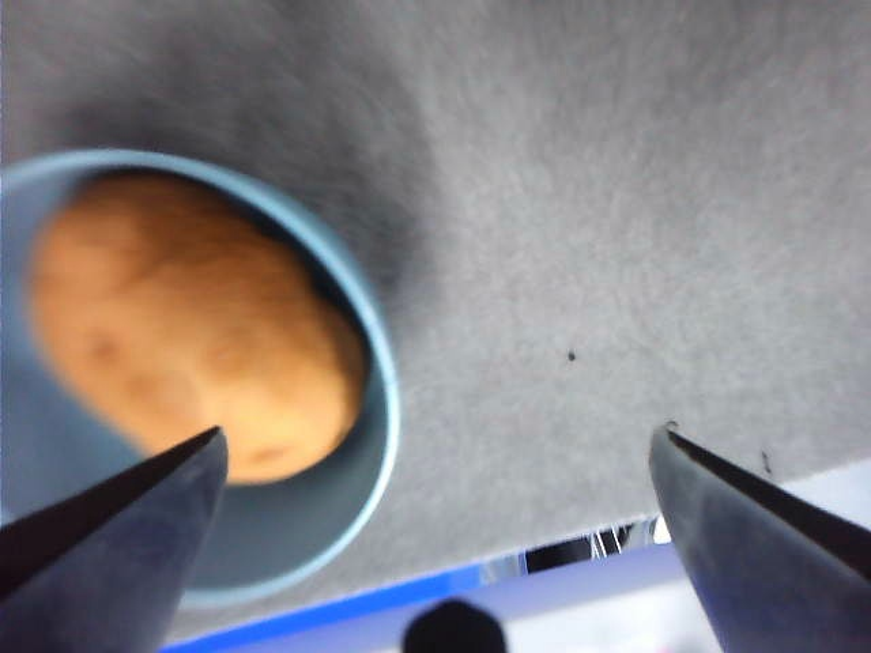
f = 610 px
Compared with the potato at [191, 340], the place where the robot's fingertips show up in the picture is lower.
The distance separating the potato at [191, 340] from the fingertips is 6.2 centimeters.
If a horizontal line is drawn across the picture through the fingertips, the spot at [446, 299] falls above it.
